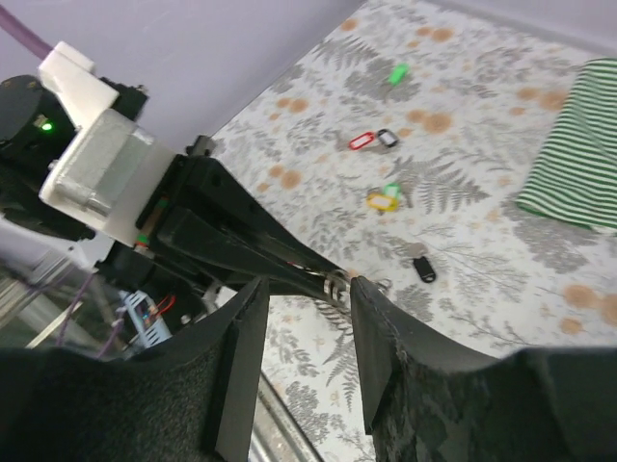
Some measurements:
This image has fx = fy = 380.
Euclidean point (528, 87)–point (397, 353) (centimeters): 66.6
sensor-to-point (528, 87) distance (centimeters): 59.3
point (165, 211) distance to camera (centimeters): 20.4
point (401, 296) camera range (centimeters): 50.9
